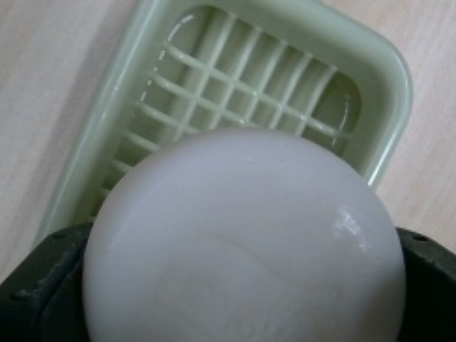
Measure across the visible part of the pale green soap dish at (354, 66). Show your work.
Physical size ≈ 9.4 cm
Opposite edges: (86, 122), (405, 69)
Apparent size = √((405 − 86)² + (122 − 69)²) = 323 px
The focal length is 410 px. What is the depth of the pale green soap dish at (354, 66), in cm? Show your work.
Depth = focal length × physical size ÷ apparent size = 410 × 9.4 ÷ 323 = 11.9 cm
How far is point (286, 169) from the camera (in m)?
0.073
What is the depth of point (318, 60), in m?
0.131
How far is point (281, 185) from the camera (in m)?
0.072
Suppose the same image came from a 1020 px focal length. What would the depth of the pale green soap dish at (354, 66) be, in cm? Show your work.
Depth = focal length × physical size ÷ apparent size = 1020 × 9.4 ÷ 323 = 29.7 cm
